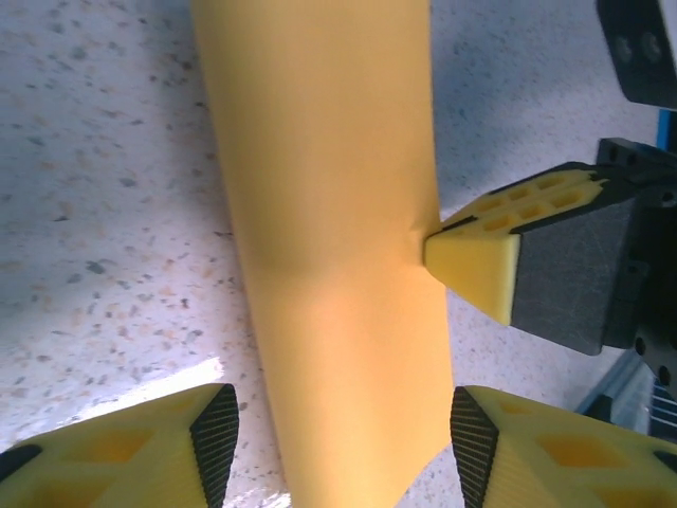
### camera to pixel (193, 61) distance pls
Use metres. Use a full sentence.
The estimated depth of pixel (193, 61) from the camera is 0.129 m.

### Please compare pixel (371, 298) and pixel (33, 236) and say which is nearer to the camera. Use a full sentence.
Between pixel (371, 298) and pixel (33, 236), the one more in the foreground is pixel (33, 236).

### How much further from the lens than pixel (249, 413) is pixel (453, 22), in metres? Use a full sentence.
The range offset of pixel (453, 22) beyond pixel (249, 413) is 0.049 m.

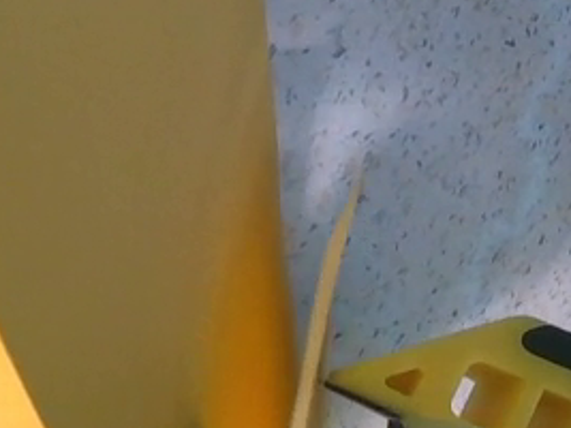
### camera to pixel (266, 78) distance pls
Use metres. Use a full sentence.
The estimated depth of pixel (266, 78) from the camera is 0.140 m.

### Please compare pixel (388, 24) and pixel (469, 294) and say which is nearer to the camera. Use a full sentence.
Between pixel (388, 24) and pixel (469, 294), the one more in the foreground is pixel (388, 24).

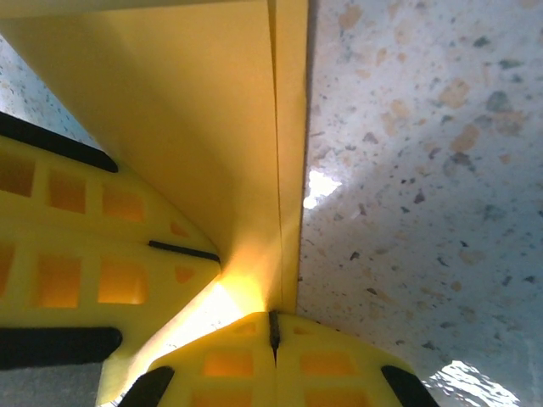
### camera to pixel (464, 177) distance pls
Use metres. Use a full sentence.
The estimated depth of pixel (464, 177) from the camera is 0.054 m.

